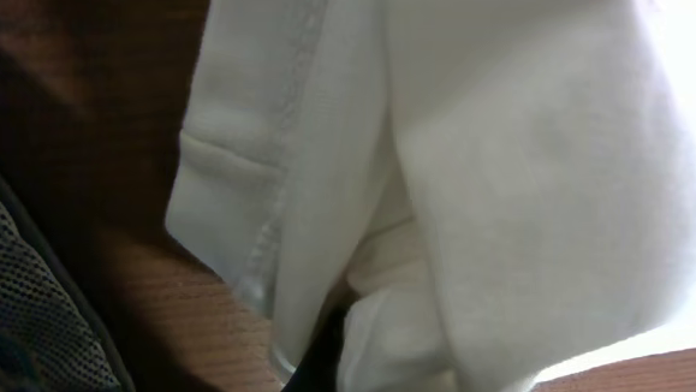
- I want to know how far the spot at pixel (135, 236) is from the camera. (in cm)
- 8.3 cm
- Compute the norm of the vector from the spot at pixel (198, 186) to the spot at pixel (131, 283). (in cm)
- 3.1 cm
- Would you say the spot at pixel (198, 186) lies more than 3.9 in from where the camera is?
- no
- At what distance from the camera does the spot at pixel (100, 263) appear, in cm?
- 8.6 cm
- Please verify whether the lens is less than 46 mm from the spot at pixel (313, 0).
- no
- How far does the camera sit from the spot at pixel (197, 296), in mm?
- 92 mm
